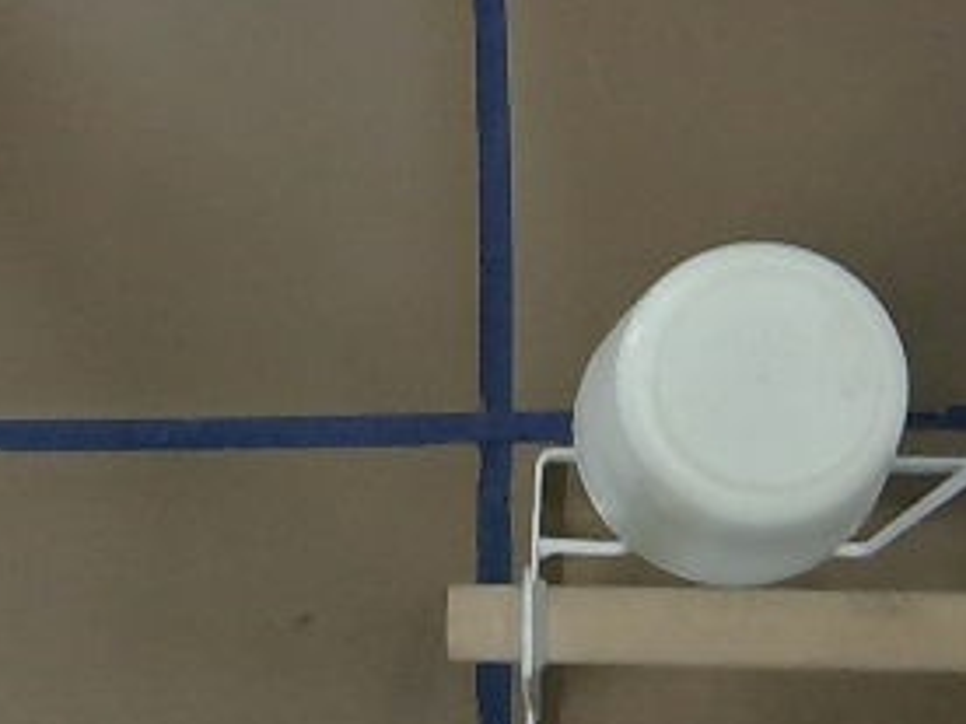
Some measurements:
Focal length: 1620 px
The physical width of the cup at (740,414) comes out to 82 mm.
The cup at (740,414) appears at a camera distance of 347 mm.
